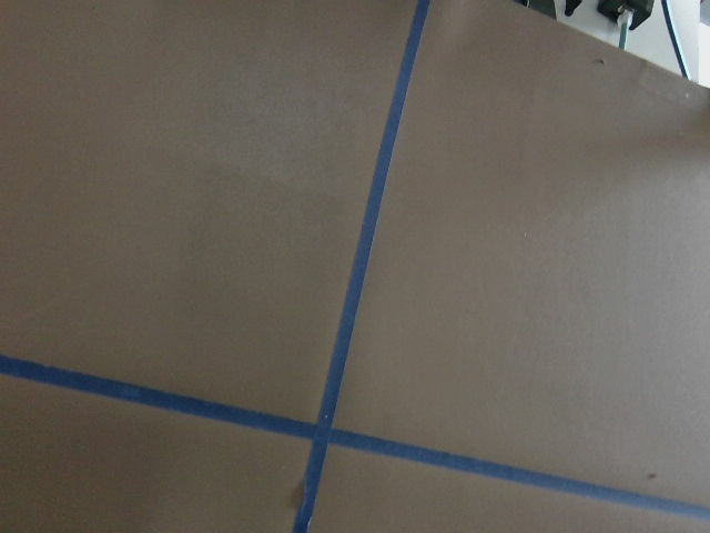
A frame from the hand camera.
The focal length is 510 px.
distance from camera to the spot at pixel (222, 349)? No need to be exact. Roughly 13in.
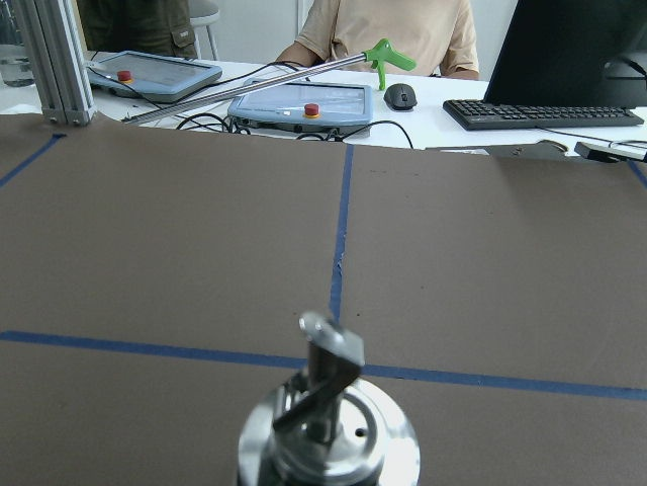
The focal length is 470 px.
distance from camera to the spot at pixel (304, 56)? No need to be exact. Roughly 62in.
